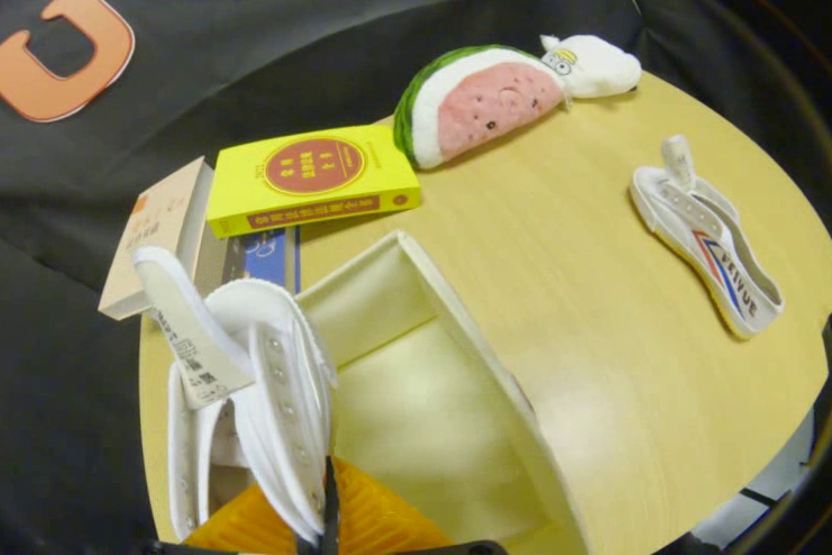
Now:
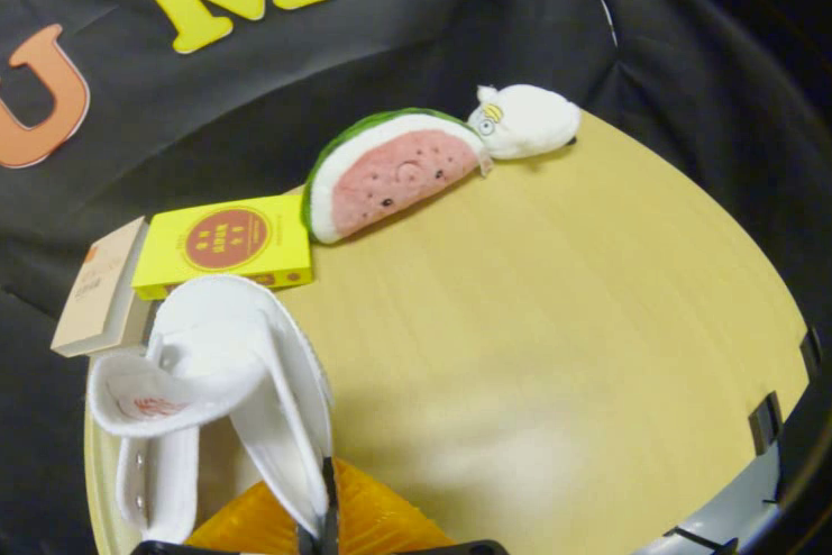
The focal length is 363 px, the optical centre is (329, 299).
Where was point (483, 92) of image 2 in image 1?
[547, 41]
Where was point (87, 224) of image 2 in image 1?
[132, 174]
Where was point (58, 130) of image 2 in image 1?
[99, 77]
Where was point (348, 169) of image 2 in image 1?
[452, 90]
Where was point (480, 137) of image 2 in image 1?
[559, 76]
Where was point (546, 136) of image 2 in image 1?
[622, 76]
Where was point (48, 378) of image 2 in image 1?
[87, 353]
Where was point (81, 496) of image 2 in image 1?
[129, 487]
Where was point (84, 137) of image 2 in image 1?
[128, 82]
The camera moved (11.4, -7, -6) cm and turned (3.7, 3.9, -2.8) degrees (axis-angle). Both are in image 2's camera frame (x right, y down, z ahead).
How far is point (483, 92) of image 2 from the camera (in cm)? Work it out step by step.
Match in image 1: (547, 41)
Lens distortion: too large to triangulate
Depth ≈ 48.5 cm
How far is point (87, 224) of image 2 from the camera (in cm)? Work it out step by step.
Match in image 1: (132, 174)
Lens distortion: too large to triangulate
Depth ≈ 65.4 cm
